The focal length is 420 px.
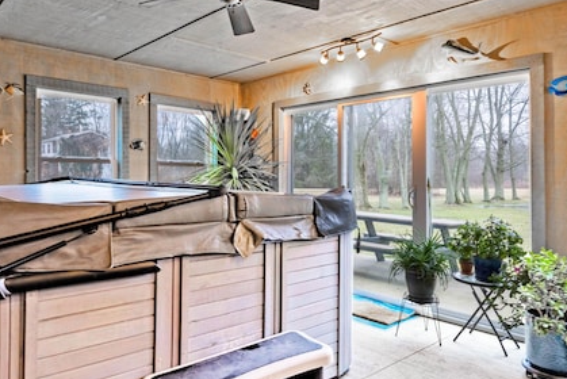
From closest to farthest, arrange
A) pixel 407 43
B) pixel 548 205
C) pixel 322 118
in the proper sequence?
pixel 548 205
pixel 407 43
pixel 322 118

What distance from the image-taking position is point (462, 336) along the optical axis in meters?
3.65

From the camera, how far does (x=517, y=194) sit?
3.81m

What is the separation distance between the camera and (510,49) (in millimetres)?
3574

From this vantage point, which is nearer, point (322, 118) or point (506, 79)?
point (506, 79)

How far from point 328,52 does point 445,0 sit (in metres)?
1.47

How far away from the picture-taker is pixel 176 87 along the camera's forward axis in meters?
5.38

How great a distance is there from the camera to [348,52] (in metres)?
4.55

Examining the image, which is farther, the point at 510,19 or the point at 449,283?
the point at 449,283

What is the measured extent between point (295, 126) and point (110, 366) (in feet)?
14.0

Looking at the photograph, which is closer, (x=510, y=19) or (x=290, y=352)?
(x=290, y=352)

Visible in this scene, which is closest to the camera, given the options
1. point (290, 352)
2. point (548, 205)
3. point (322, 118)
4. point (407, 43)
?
point (290, 352)

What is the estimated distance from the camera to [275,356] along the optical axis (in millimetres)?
2014

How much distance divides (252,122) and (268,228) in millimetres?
3534

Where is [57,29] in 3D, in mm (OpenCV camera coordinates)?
(-2097, -1485, 3749)

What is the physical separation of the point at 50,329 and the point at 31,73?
3591 mm

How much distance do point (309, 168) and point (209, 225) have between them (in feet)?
11.7

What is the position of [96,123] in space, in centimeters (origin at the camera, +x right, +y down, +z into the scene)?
(-221, -78, 481)

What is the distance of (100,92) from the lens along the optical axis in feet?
15.4

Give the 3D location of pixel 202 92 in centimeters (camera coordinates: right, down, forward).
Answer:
(-113, -133, 568)

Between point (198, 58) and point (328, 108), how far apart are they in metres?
1.67

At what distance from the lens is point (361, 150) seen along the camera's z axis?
16.2 ft

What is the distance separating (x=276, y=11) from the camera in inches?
135
